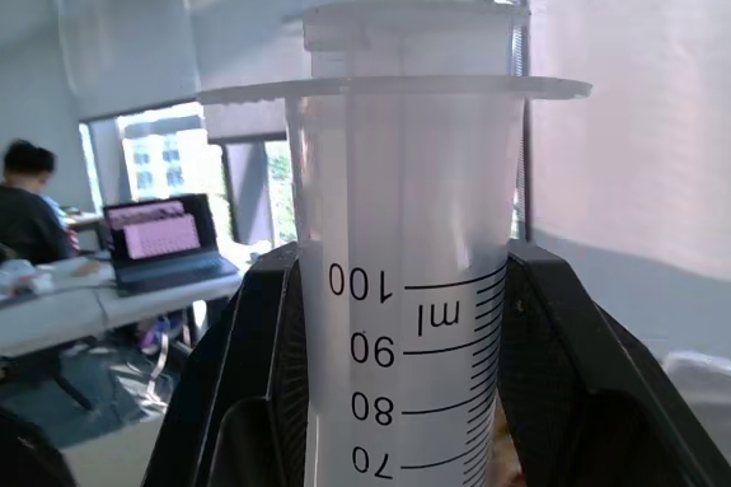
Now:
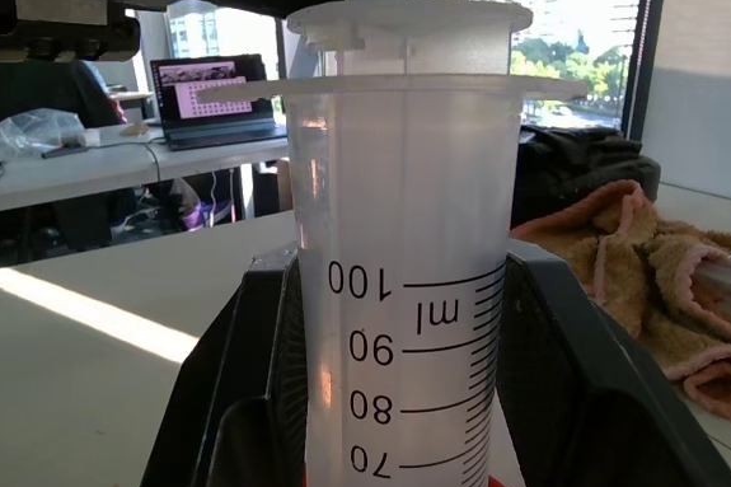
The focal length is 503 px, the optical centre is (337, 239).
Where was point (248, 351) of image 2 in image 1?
on the gripper
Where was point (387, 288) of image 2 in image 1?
moved
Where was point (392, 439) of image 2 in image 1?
moved
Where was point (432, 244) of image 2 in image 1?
moved
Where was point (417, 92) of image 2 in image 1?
moved
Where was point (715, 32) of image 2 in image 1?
[567, 208]
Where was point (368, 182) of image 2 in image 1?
moved
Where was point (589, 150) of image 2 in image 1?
hidden
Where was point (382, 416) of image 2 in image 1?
moved
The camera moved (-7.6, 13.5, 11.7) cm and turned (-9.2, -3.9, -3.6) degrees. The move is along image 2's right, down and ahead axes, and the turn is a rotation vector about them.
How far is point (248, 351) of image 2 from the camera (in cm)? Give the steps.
Same point in image 1: it moves with the camera, so can't triangulate
Estimated depth ≈ 6.6 cm
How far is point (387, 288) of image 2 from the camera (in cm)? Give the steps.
Same point in image 1: it moved, so can't triangulate
Estimated depth ≈ 7.5 cm
